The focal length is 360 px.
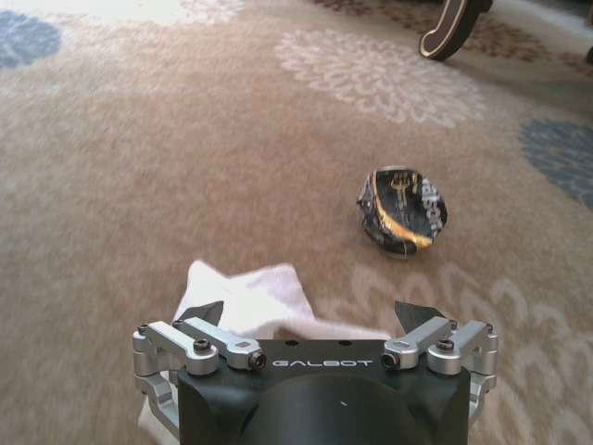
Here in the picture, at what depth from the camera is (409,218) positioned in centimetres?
37.3

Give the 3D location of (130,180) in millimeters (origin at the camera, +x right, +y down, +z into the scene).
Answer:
(-170, -47, 381)

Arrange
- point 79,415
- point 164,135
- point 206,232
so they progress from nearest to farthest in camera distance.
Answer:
point 79,415, point 206,232, point 164,135

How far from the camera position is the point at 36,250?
0.30 m

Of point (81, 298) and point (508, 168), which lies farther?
point (508, 168)

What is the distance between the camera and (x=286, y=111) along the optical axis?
0.55 meters

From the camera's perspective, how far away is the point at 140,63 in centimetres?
57.2

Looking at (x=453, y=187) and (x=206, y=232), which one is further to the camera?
(x=453, y=187)

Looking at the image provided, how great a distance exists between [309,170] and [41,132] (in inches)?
12.28

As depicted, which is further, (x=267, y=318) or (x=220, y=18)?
(x=220, y=18)

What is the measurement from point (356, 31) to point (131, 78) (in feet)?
2.00

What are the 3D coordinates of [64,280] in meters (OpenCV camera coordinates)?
(-0.180, 0.044, 0.285)

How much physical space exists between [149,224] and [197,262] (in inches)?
2.74

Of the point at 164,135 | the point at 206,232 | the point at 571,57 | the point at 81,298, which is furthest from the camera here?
the point at 571,57

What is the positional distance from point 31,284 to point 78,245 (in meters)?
0.05

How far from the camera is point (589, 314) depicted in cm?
35.9

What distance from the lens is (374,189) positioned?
0.38 meters

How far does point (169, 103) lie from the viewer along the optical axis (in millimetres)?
504

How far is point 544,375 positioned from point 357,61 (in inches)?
25.84

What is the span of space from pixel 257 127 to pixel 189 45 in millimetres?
281

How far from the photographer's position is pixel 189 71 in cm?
58.2

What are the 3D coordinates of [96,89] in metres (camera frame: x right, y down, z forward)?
(-0.268, -0.187, 0.495)

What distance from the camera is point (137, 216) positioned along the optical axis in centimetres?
34.8
